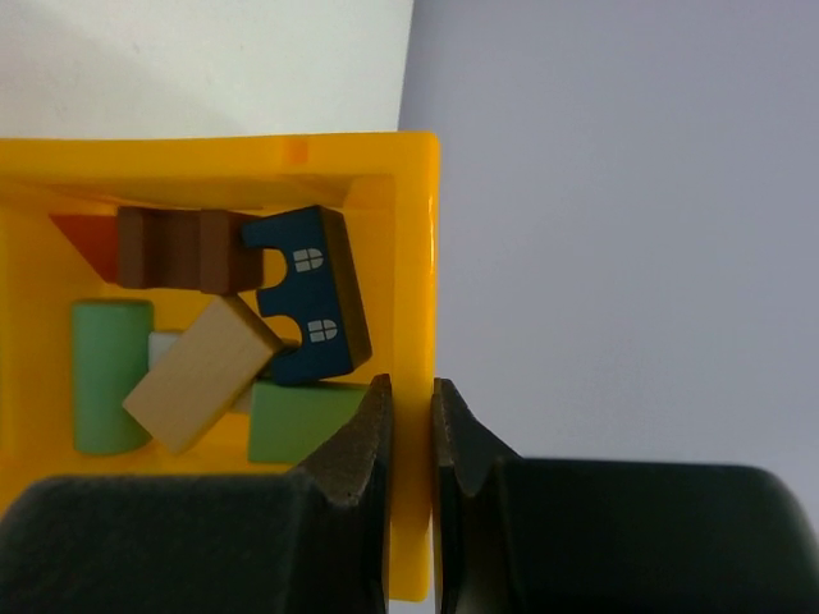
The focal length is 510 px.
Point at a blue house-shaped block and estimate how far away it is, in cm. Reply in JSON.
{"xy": [307, 307], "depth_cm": 15.7}
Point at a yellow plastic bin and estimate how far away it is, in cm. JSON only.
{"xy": [412, 230], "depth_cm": 12.2}
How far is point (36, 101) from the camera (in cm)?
19.8
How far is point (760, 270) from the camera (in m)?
0.463
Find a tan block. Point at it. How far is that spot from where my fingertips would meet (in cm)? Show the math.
Where the fingertips would meet: at (415, 375), depth ≈ 14.9 cm
Tan block: at (201, 371), depth ≈ 16.2 cm
Ahead = object depth - fingertip depth = 16.2 - 14.9 = 1.3 cm
Right of the fingertips ≈ -6.9 cm
Down from the fingertips ≈ 0.0 cm
Distance = √(ahead² + right² + down²) = √(1.3² + (-6.9)² + 0.0²) = 7.0 cm
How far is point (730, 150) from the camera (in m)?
0.465
